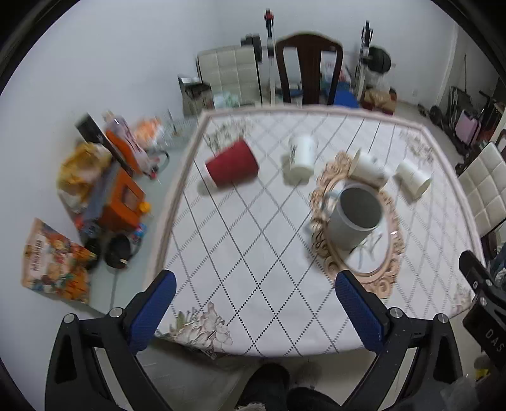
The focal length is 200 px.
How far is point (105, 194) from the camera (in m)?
0.321
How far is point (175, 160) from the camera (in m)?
0.525
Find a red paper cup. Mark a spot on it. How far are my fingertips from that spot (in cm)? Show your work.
Where the fingertips would meet: at (254, 265), depth ≈ 13.1 cm
Red paper cup: at (236, 163), depth ≈ 39.5 cm
Forward = object depth - fingertip depth = 39.5 - 13.1 = 26.4 cm
Right of the fingertips ≈ -3.7 cm
Down from the fingertips ≈ -14.2 cm
Total distance = √(forward² + right² + down²) = √(26.4² + (-3.7)² + (-14.2)²) = 30.2 cm
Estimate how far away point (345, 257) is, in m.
0.332
